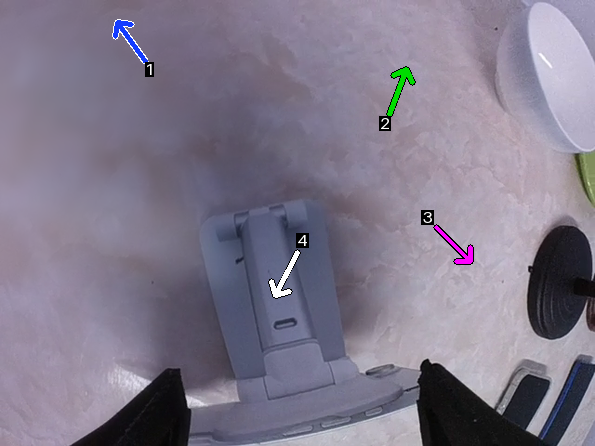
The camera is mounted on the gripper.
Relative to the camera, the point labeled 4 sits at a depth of 13 cm.
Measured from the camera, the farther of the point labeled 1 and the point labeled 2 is the point labeled 2.
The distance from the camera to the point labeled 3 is 22 cm.
